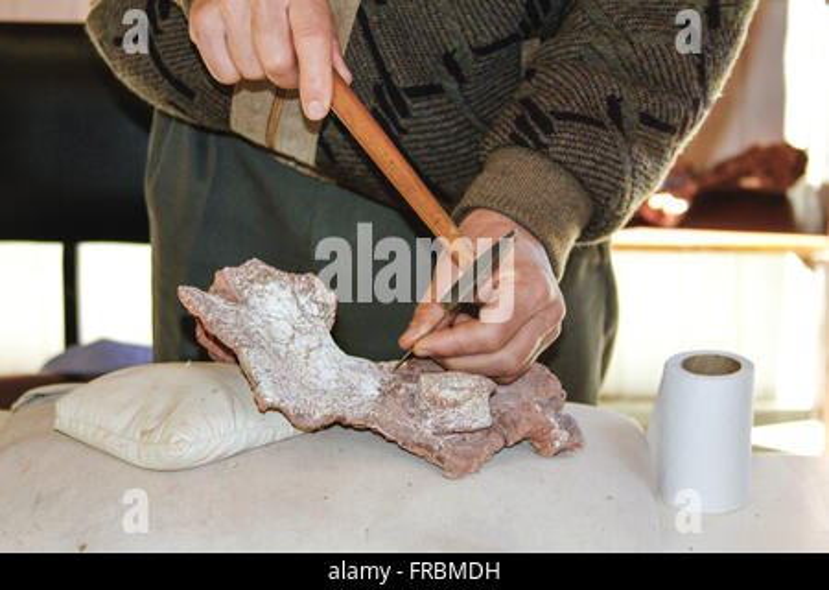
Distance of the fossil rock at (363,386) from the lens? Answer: 43.7 inches.
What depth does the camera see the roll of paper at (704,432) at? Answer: 41.5 inches from the camera.
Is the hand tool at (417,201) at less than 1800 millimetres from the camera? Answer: yes
